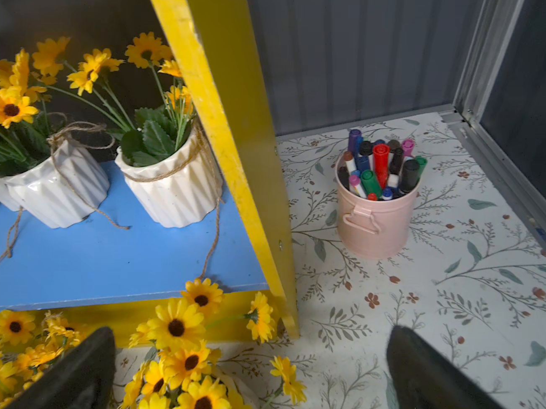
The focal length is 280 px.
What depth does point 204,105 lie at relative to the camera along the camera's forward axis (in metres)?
0.12

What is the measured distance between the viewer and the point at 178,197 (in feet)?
0.88

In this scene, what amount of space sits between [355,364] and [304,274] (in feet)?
0.38

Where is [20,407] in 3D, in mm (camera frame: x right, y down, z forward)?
(-57, 42, 63)

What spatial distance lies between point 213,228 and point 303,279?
0.16 meters

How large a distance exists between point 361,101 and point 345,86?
5.0 centimetres

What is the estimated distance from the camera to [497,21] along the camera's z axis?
455 mm

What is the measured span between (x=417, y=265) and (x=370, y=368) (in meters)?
0.14

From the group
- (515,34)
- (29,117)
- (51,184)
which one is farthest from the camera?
(515,34)

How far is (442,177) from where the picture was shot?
0.46 meters

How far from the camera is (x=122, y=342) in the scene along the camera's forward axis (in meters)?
0.39

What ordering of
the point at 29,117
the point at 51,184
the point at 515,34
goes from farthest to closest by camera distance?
the point at 515,34
the point at 51,184
the point at 29,117

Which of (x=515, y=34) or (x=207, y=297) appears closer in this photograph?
(x=207, y=297)

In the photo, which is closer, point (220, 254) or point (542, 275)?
point (220, 254)

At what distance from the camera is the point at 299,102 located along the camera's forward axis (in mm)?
572

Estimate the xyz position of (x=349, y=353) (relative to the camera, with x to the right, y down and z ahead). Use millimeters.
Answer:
(85, 157, 338)

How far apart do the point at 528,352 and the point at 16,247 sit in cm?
58.7

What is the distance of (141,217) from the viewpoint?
1.081 feet

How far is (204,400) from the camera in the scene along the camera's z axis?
202 millimetres

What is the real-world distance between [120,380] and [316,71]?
0.55 meters

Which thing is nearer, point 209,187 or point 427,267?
point 209,187

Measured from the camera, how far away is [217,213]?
0.996ft

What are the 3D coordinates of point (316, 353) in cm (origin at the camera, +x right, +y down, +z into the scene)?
(4.9, 16.1, 34.3)
